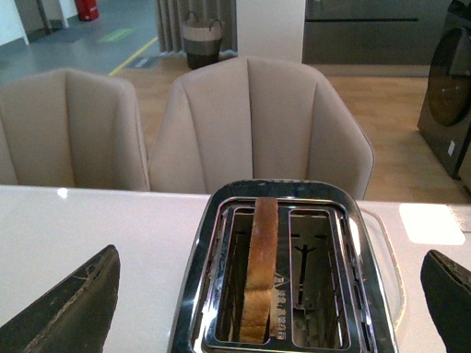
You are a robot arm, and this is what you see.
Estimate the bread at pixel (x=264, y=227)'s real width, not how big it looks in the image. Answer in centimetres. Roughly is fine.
about 2 cm

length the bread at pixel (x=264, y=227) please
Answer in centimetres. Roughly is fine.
about 12 cm

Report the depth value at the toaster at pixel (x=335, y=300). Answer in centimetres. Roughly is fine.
about 28 cm

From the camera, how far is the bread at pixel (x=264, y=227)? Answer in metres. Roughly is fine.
about 0.28 m

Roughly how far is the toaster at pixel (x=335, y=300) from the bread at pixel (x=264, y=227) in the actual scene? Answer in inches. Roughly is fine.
about 3 in

